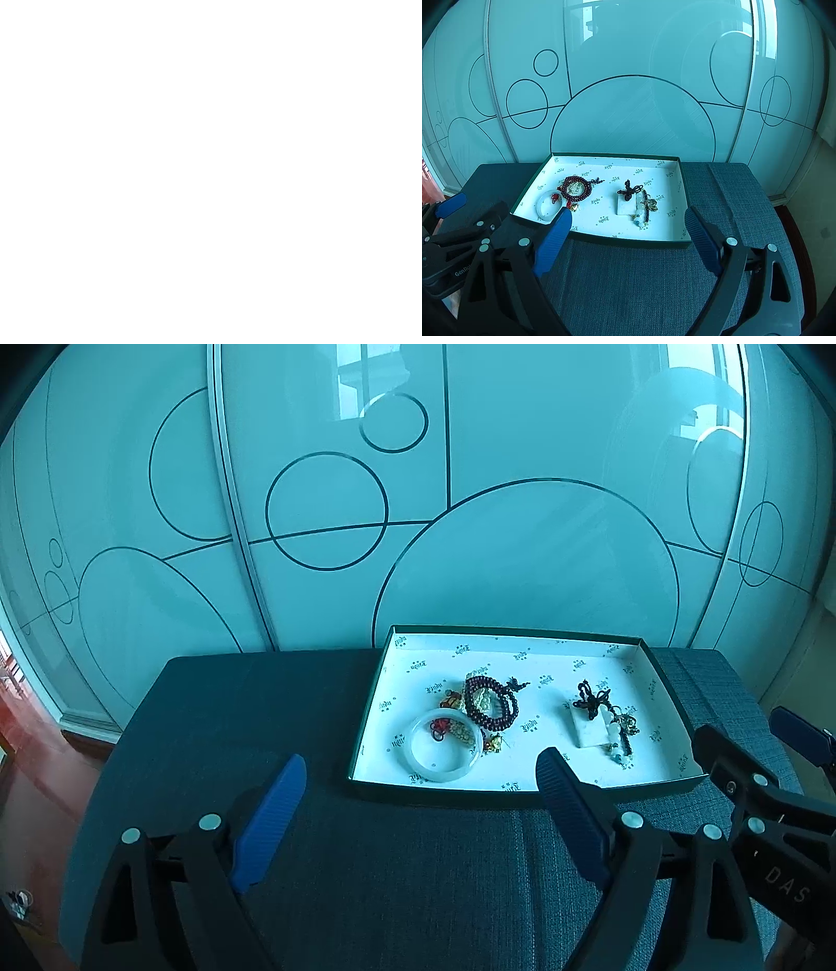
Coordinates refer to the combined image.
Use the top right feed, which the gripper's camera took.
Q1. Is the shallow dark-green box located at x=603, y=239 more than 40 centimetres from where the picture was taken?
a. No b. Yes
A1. a

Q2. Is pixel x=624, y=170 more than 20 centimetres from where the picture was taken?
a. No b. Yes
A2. b

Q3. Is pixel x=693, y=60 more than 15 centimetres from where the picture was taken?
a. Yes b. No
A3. a

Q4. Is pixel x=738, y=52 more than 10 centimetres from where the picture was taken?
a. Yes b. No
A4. a

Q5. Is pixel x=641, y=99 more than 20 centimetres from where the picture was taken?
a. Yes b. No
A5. a

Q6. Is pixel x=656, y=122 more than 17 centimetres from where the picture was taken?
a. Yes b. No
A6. a

